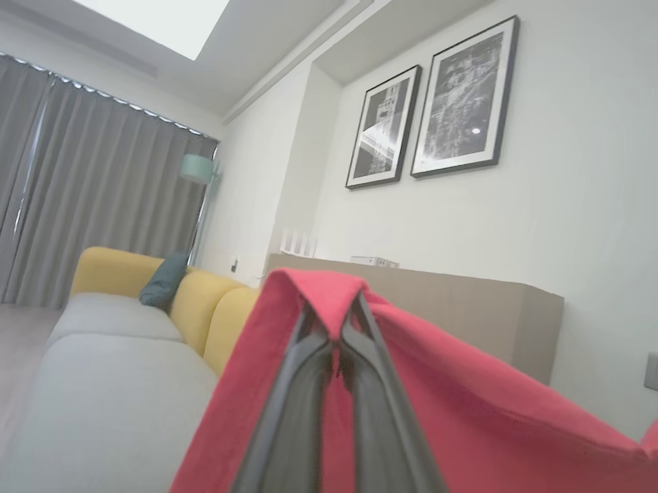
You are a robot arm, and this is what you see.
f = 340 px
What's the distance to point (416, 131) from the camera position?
1.69 m
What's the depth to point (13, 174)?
2.87 m
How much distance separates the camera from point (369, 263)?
1.38 m
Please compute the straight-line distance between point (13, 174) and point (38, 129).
0.45 m
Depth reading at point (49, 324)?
2.53 m
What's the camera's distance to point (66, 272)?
3.10 m
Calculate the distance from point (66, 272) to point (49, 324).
0.73 m
